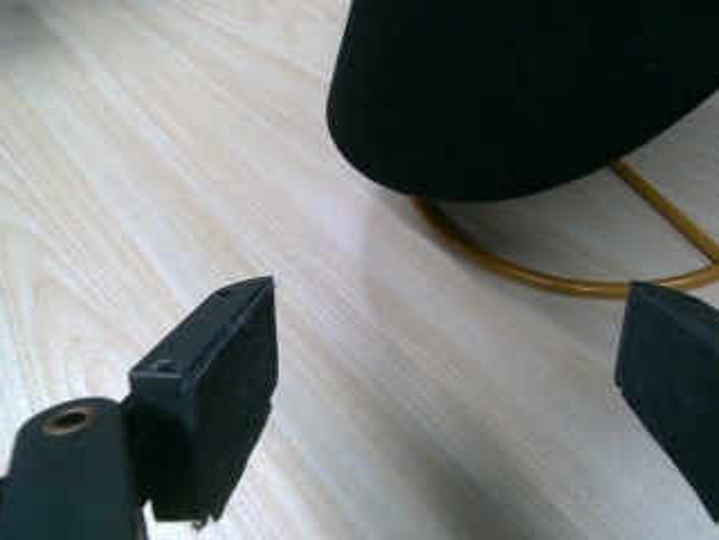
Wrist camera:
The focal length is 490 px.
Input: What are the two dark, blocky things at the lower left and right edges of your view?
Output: your gripper's fingers
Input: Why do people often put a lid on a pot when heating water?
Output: A lid keeps the heat in so the water boils sooner.
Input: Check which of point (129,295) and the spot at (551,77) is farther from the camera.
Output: It would be point (129,295).
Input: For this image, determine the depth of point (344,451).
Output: 0.145 m, roughly.
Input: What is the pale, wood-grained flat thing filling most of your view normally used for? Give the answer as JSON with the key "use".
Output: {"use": "a surface for resting things on"}
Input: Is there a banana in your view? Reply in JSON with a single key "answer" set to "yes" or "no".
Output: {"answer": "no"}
